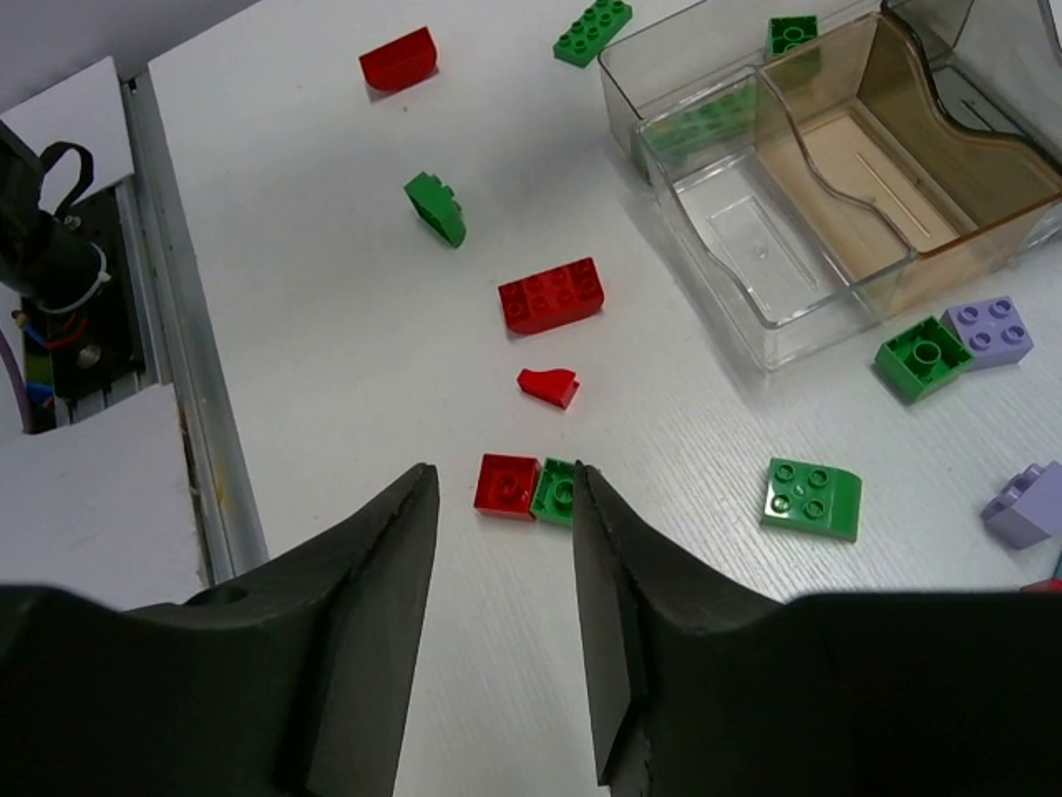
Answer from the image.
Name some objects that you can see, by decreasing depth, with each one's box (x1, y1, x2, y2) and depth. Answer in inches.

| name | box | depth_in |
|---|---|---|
| small red plastic piece | [360, 27, 438, 93] | 20.7 |
| green toy brick | [405, 173, 466, 247] | 17.5 |
| green toy brick | [768, 15, 818, 56] | 17.3 |
| clear plastic organizer | [601, 0, 1062, 370] | 16.2 |
| small red plastic piece | [498, 257, 604, 335] | 16.1 |
| green toy brick | [647, 85, 755, 166] | 16.0 |
| small red plastic piece | [518, 369, 579, 408] | 15.2 |
| red toy brick | [473, 453, 541, 520] | 14.5 |
| green toy brick | [531, 458, 574, 526] | 14.1 |
| green toy brick | [874, 317, 974, 403] | 13.8 |
| purple toy brick | [941, 297, 1034, 370] | 13.3 |
| green toy brick | [762, 458, 861, 543] | 12.9 |
| purple toy brick | [981, 462, 1062, 550] | 11.4 |

